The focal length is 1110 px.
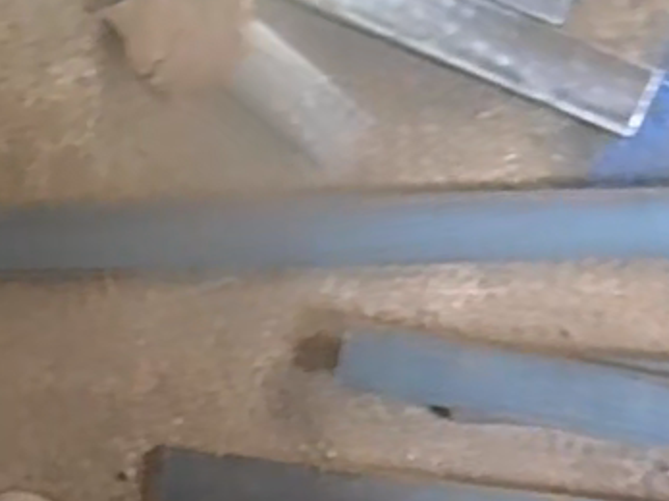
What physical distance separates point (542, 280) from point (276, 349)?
0.510 ft

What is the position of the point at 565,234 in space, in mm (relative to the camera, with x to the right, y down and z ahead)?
(127, -9, 643)

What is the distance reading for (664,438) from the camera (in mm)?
636

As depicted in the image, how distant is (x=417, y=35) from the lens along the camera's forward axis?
0.625m

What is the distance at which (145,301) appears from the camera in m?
0.645

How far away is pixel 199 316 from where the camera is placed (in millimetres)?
646

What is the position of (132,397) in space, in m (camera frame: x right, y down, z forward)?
(-0.120, 0.088, 0.650)

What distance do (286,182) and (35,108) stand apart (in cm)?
15.4

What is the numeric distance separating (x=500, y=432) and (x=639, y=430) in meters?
0.074

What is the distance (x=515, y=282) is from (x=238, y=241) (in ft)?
0.520

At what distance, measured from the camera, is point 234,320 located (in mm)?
648

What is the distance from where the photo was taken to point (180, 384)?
650mm

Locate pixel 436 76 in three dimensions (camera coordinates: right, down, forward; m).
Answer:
(0.056, -0.097, 0.631)

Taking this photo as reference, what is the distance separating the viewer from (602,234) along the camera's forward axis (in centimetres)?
64.3

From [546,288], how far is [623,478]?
11.6cm

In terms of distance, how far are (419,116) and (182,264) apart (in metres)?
0.160

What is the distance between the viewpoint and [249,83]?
0.629 meters

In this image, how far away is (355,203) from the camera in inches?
25.19
